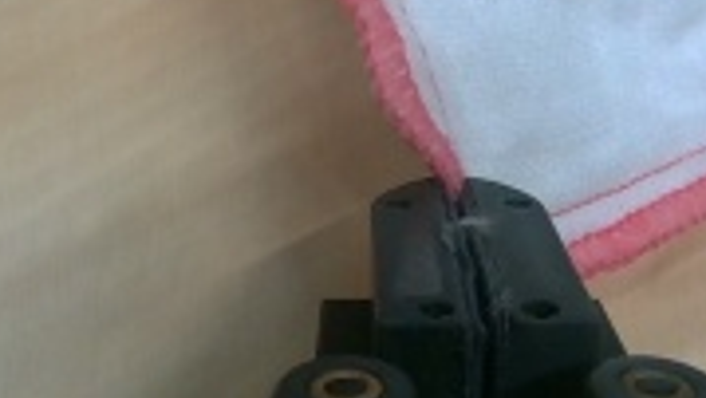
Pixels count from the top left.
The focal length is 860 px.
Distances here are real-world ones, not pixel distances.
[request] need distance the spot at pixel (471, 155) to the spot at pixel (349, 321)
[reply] About 0.039 meters.
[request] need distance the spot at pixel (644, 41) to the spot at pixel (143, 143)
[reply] About 0.078 meters.
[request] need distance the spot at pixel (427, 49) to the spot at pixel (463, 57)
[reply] About 0.005 meters.
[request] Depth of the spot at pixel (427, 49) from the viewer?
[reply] About 0.125 meters.
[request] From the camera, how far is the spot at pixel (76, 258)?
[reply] About 0.114 meters.
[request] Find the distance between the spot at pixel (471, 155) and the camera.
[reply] About 0.117 meters.
